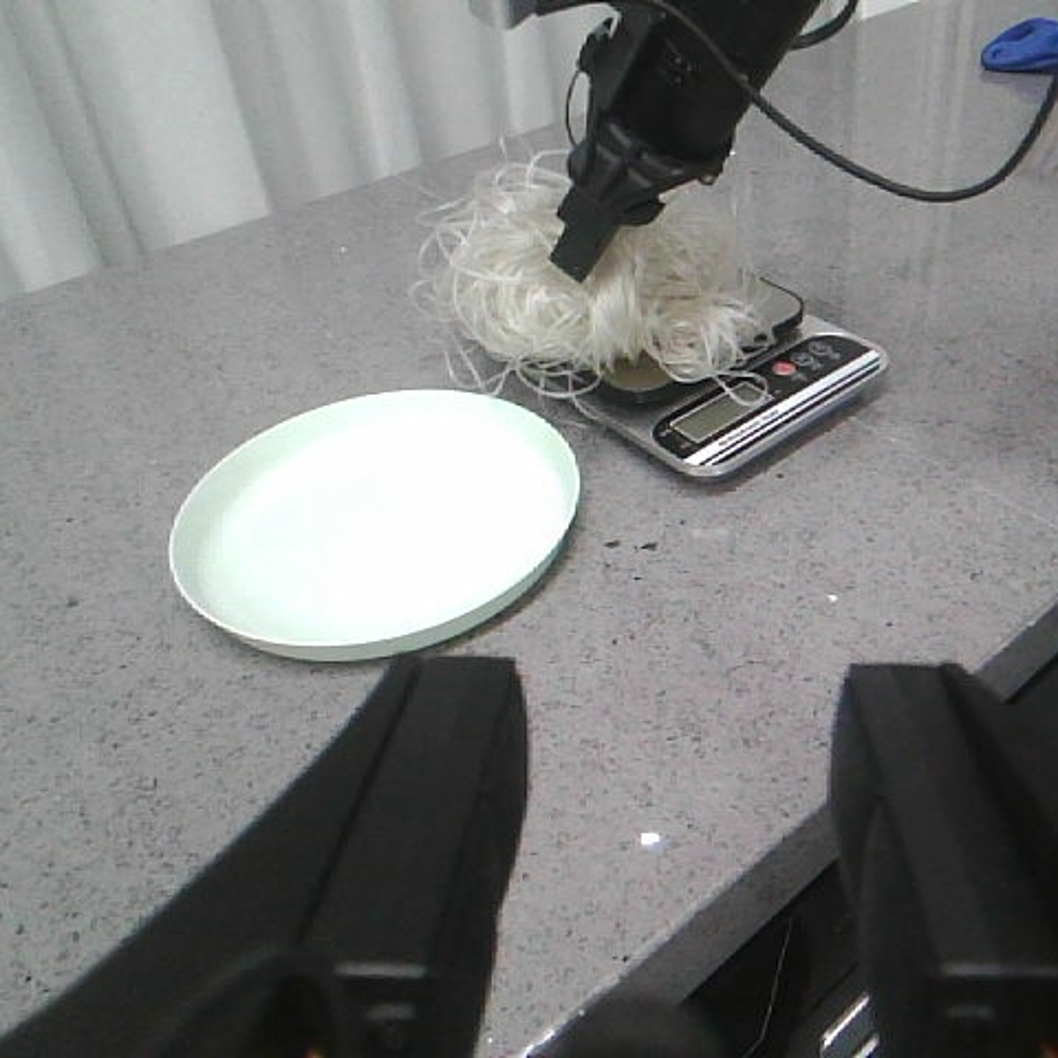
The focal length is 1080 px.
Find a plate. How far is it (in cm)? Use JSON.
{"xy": [371, 527], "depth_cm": 50.9}
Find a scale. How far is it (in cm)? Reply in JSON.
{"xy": [706, 428], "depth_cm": 53.1}
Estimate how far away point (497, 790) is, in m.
0.10
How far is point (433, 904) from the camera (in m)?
0.08
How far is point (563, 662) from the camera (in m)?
0.44
